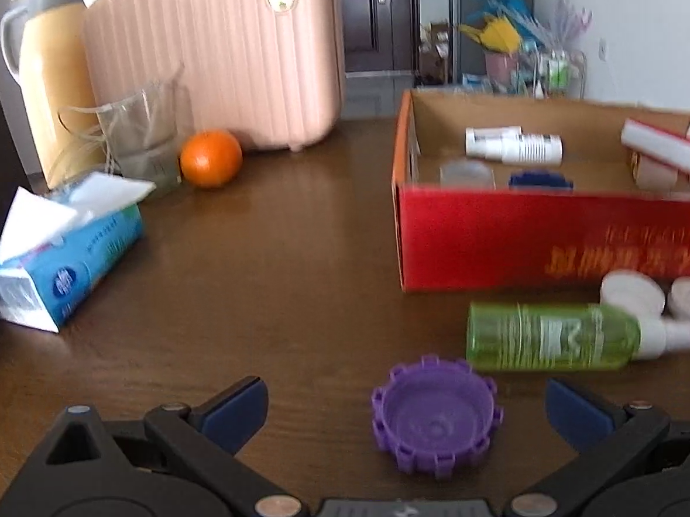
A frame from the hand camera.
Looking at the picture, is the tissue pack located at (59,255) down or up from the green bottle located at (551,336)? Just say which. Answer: Up.
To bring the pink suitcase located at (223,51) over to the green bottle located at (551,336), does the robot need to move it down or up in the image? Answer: Down.
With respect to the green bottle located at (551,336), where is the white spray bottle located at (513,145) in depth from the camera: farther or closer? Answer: Farther.
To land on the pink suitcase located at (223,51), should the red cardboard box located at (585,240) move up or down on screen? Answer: Up.
